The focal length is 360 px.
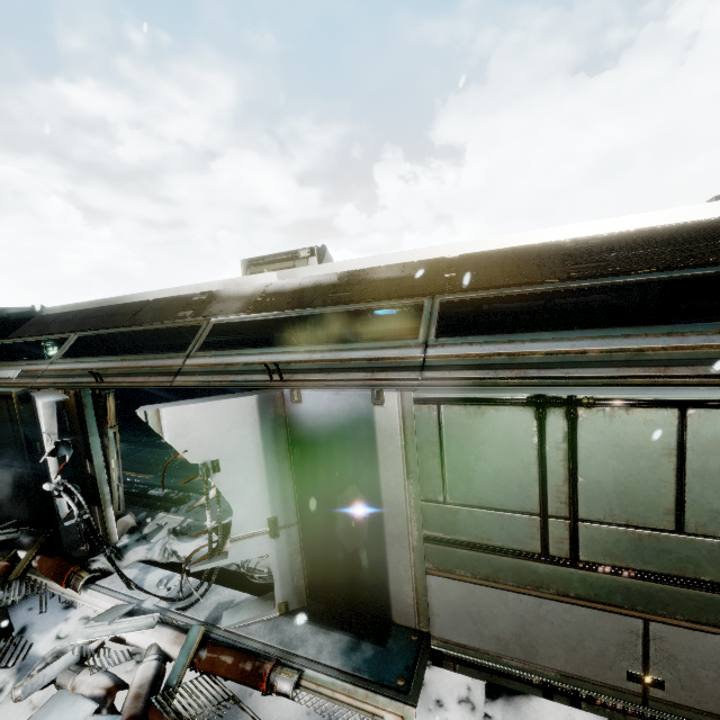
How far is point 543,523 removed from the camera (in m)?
3.11

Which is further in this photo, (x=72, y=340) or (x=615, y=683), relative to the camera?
(x=72, y=340)

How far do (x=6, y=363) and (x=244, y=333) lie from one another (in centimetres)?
643

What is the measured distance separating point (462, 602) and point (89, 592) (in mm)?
5122

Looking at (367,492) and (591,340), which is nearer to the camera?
(591,340)

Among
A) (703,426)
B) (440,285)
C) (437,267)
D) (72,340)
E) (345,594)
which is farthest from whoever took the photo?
(72,340)

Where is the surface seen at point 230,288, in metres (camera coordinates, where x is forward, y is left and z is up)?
(7.70, 2.78, 1.53)

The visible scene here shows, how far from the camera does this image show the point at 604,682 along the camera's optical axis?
312 cm

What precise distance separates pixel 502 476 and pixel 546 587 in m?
1.06

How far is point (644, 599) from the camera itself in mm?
2896

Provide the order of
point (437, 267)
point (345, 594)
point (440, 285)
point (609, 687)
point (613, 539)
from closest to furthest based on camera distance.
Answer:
point (613, 539) → point (609, 687) → point (345, 594) → point (440, 285) → point (437, 267)

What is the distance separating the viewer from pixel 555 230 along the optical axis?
5.42 m

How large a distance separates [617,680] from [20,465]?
29.9ft

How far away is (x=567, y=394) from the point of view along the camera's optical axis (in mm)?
2895

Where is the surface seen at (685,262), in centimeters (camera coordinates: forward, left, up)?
(418, -378, 113)

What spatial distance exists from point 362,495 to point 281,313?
2765 mm

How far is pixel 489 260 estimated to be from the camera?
541cm

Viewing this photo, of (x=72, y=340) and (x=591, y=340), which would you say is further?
(x=72, y=340)

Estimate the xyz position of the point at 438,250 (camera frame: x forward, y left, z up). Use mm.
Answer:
(6133, -1332, 1869)

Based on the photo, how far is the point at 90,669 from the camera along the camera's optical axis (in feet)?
12.5

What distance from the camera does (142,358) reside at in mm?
5801

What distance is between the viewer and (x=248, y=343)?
531 inches

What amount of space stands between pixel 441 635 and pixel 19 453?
7637 millimetres
